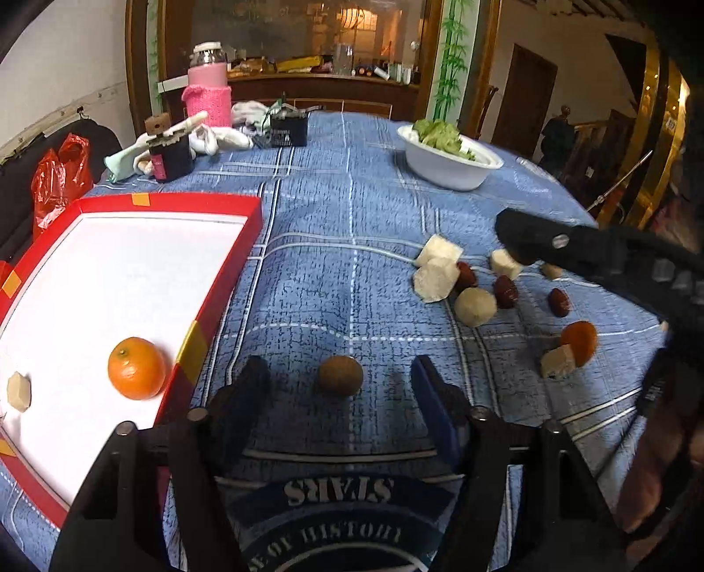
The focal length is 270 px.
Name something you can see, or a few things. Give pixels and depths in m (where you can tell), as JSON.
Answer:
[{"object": "red bag", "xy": [60, 176]}, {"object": "pale cube", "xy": [19, 390]}, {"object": "white floor", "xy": [132, 273], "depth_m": 0.167}]

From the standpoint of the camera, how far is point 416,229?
23.2cm

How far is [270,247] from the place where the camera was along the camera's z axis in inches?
7.80

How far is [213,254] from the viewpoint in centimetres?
18.8

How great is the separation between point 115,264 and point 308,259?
16.7 cm

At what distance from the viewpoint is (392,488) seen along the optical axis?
0.323 feet

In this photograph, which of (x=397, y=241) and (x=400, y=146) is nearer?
(x=397, y=241)

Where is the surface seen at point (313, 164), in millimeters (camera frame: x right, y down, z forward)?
(-31, -153, 310)

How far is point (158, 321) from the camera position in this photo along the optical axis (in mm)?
144

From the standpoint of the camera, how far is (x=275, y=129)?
1.106 ft

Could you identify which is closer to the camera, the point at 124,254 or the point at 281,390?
the point at 281,390

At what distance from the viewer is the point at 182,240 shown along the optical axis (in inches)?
7.73

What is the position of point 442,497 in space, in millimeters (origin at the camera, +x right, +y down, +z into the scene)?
(50, 100, 94)

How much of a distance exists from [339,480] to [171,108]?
152.2 cm

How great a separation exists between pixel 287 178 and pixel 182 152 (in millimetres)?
151

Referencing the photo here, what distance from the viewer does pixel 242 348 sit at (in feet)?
0.46

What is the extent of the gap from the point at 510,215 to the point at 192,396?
7.07 inches

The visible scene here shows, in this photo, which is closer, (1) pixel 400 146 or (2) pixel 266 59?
(1) pixel 400 146
